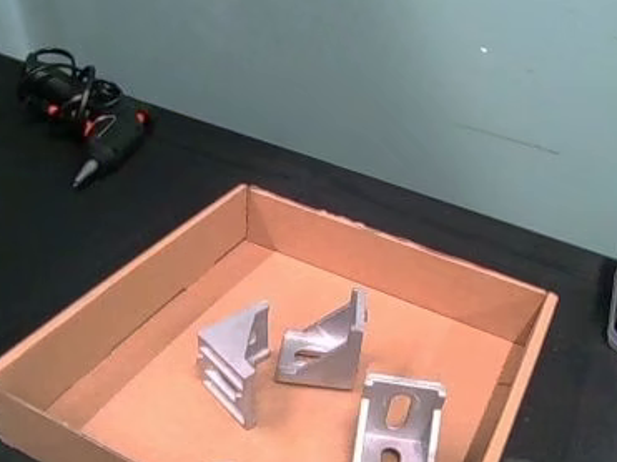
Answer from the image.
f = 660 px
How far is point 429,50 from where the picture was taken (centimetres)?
73.8 centimetres.

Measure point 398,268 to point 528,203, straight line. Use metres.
0.428 metres.

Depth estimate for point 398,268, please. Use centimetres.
38.9 centimetres.

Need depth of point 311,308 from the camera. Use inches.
15.0 inches.

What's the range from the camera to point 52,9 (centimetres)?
100.4 centimetres.

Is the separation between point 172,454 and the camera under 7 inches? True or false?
False.

